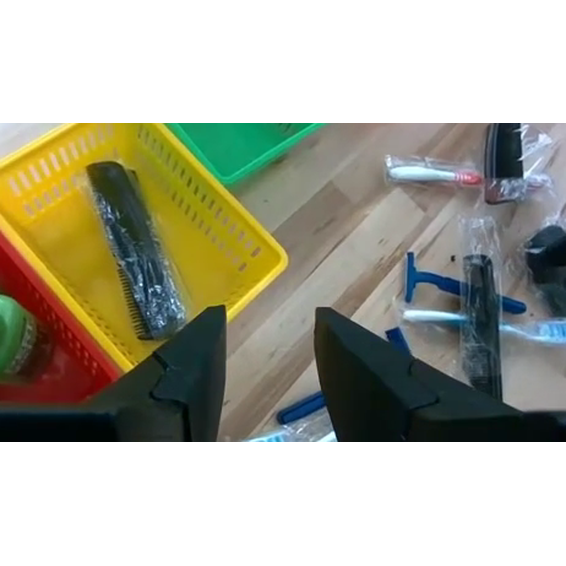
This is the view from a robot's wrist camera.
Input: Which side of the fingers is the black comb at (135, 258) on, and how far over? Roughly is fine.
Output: left by 8 centimeters
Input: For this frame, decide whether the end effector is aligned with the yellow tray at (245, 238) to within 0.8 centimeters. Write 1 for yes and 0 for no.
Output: 0
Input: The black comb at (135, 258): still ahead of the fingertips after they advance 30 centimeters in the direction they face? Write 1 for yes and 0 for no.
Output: 0
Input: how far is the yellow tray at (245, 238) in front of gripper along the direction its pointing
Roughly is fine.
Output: roughly 15 centimeters
